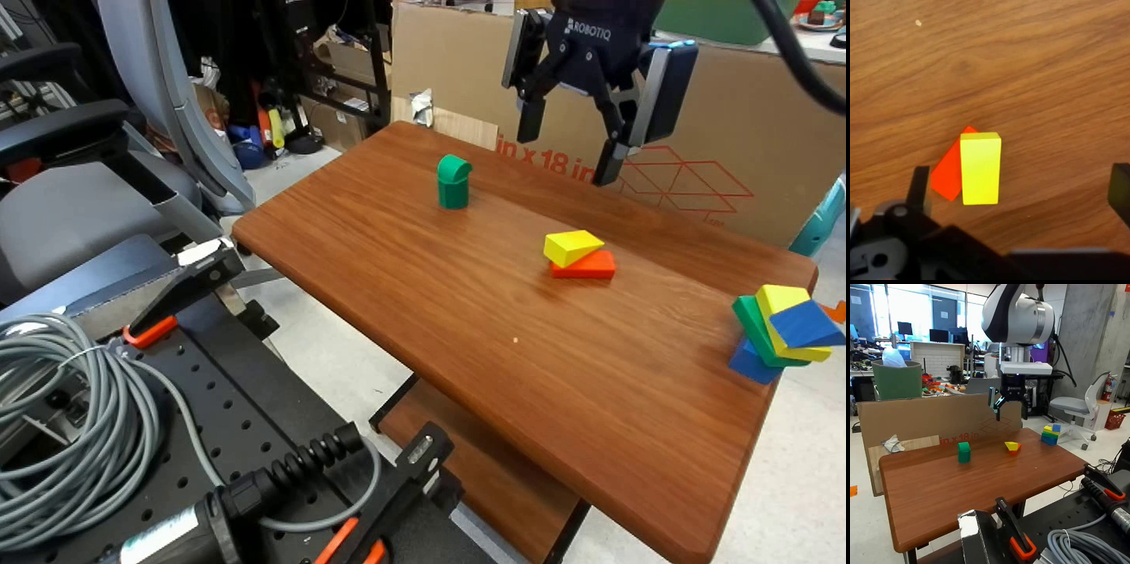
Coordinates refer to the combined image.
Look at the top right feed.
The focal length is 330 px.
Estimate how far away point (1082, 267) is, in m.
0.09
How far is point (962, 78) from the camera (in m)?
0.28
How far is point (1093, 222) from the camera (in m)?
0.30
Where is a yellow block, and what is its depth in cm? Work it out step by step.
Position in the image: (980, 171)
Edge pixels: (961, 168), (999, 168)
Size in pixels = 999 - 961 = 38 px
Real size ≈ 2.9 cm
Distance from the camera = focal length × real size / size in pixels = 330 × 2.9 / 38 = 25.2 cm
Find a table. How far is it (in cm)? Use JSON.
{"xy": [1068, 97], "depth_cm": 28.1}
